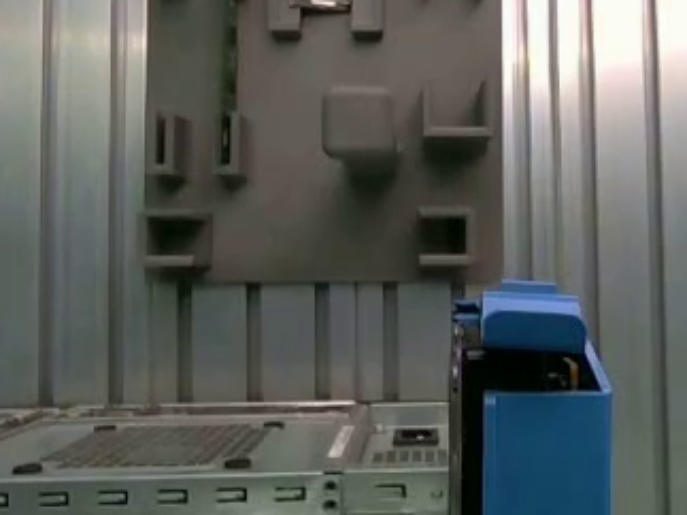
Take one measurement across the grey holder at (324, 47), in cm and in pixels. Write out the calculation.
True size ≈ 20.3 cm
Edge pixels: (147, 97), (500, 97)
Apparent size = 500 - 147 = 353 px
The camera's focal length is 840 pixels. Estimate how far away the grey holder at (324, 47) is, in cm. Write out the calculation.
Distance from the camera = focal length * true size / apparent size = 840 * 20.3 / 353 = 48.3 cm
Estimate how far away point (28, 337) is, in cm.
47.8
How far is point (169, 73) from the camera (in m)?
0.483
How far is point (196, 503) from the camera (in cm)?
31.4
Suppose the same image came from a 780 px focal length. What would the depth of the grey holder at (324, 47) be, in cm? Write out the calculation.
Distance from the camera = focal length * true size / apparent size = 780 * 20.3 / 353 = 44.9 cm
